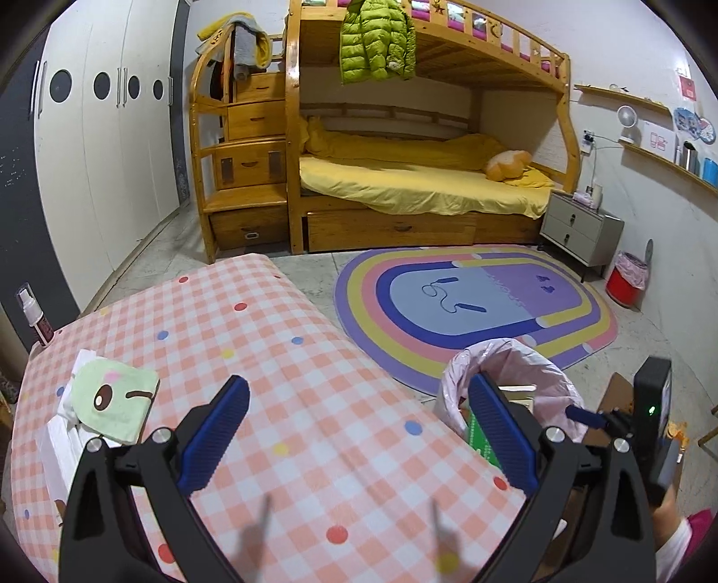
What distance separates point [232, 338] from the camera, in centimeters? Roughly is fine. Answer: roughly 25 centimeters
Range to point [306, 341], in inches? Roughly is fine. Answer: roughly 10 inches
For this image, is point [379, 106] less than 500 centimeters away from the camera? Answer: yep
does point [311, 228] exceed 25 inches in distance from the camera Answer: yep
